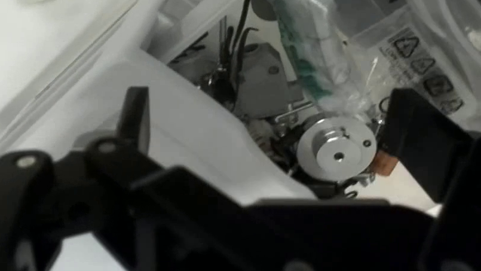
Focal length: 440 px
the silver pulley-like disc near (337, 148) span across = 4.2 cm
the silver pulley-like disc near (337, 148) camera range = 23.9 cm
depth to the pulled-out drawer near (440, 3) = 17.6 cm
